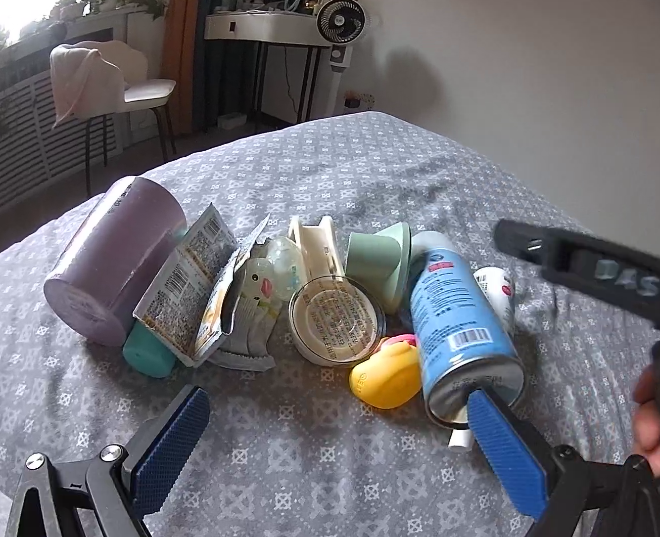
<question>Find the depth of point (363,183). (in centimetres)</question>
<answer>32 cm from the camera.</answer>
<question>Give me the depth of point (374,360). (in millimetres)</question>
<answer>144 mm, roughly.</answer>
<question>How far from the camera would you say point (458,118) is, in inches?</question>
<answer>Looks like 39 in.</answer>
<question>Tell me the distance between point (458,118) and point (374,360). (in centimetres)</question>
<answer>Best guess: 113 cm.</answer>
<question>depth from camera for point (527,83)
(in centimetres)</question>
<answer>It's 75 cm away.</answer>
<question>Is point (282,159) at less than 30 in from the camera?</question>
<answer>yes</answer>
